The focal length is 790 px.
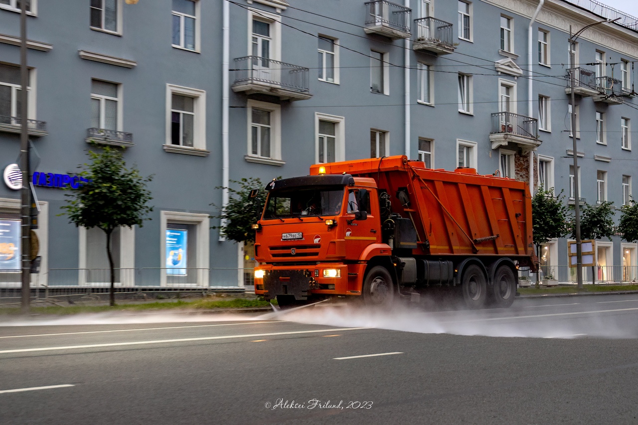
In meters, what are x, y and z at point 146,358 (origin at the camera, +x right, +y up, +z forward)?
(-1.92, -1.63, 8.81)

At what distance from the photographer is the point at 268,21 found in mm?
27203

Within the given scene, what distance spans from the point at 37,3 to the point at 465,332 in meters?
15.2

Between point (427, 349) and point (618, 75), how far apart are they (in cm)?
4083

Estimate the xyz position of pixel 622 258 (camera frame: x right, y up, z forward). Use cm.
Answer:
(1763, -269, 4578)

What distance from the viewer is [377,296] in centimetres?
1592

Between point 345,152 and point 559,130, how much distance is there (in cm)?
1649

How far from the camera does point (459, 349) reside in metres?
10.2

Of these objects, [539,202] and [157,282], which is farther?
[539,202]

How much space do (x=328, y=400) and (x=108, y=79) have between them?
18144mm

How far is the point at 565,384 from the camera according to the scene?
7520 millimetres

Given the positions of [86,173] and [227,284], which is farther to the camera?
[227,284]

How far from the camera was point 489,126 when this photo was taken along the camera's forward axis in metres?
36.5

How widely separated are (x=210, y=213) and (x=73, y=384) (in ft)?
60.4

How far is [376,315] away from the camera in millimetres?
15664

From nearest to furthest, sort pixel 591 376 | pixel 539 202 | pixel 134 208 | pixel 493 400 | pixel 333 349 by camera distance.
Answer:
pixel 493 400, pixel 591 376, pixel 333 349, pixel 134 208, pixel 539 202

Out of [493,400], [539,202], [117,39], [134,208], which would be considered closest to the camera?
[493,400]

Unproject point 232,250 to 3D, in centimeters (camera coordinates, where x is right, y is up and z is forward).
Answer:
(-283, -126, 2581)

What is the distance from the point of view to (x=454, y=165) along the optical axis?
34.4 meters

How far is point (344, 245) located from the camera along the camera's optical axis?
15320 mm

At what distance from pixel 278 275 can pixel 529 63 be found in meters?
27.1

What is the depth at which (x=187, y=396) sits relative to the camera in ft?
21.5
